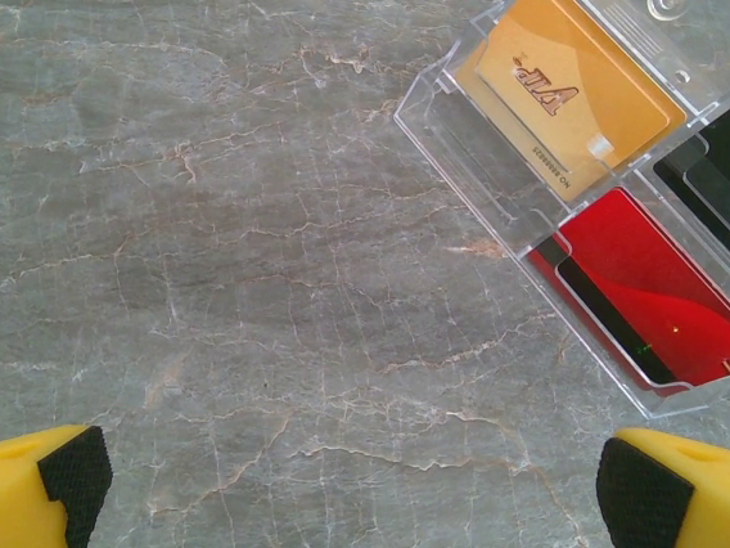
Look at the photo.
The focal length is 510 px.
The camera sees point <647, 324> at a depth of 23.2 centimetres.
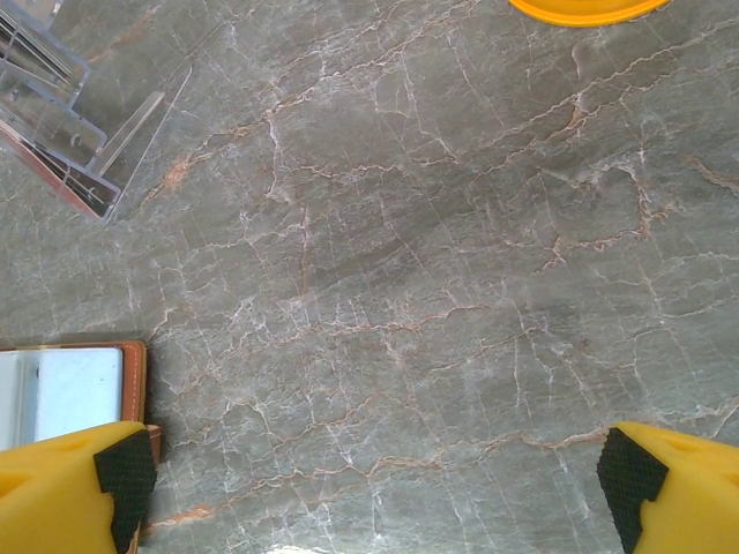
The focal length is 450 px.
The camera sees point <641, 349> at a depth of 15.7 centimetres.
